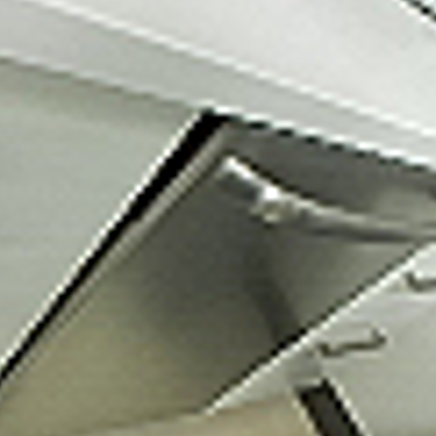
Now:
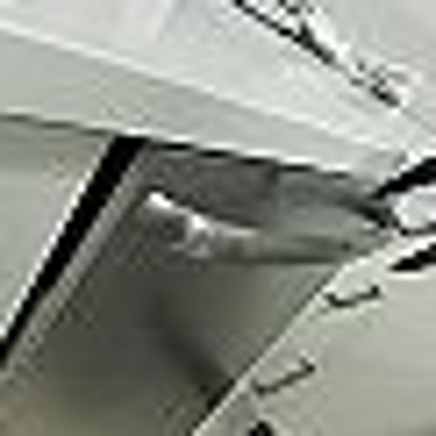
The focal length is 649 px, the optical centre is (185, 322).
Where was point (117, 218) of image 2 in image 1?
[200, 173]
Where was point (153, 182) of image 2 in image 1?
[231, 149]
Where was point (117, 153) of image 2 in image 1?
[207, 122]
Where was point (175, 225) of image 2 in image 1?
[246, 188]
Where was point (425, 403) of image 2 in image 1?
out of view
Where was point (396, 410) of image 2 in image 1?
out of view
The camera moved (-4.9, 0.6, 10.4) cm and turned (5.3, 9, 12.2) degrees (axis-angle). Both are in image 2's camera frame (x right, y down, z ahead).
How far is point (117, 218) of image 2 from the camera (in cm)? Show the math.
Same point in image 1: (200, 173)
Lens distortion: small
Without the rotation = (200, 173) rotated by (-5.3, -9, -12.2) degrees = (73, 244)
Disparity in x = 73 − 117 = -44 px
Pixels from centre = 73 − 185 = -112 px
Depth = (focal length × move right − pixels from centre × move ahead) / disparity = (649 × (-4.9) − (-112) × 10.4) / (-44) = (-3180.1 − (-1164.8)) / (-44) = -2015.3 / (-44) = 45.8 cm
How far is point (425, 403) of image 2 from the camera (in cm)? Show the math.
Same point in image 1: out of view, so can't triangulate
Depth by eye ≈ 142.3 cm
